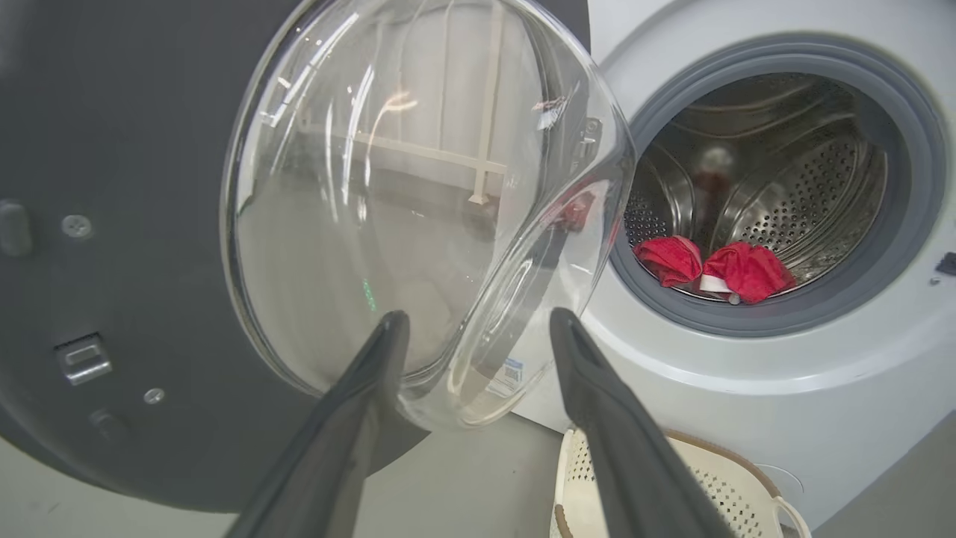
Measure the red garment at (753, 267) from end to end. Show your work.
Physical span ≈ 7.2 cm
Endpoints: (737, 293), (766, 249)
Apparent span = √((766 − 737)² + (293 − 249)²) = 53 px
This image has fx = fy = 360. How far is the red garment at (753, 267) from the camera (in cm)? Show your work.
Depth = focal length × physical span / apparent span = 360 × 7.2 / 53 = 48.9 cm
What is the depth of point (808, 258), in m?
0.467
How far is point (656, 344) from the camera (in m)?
0.541
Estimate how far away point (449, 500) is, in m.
0.560
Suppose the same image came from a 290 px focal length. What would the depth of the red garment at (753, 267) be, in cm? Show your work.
Depth = focal length × physical span / apparent span = 290 × 7.2 / 53 = 39.4 cm
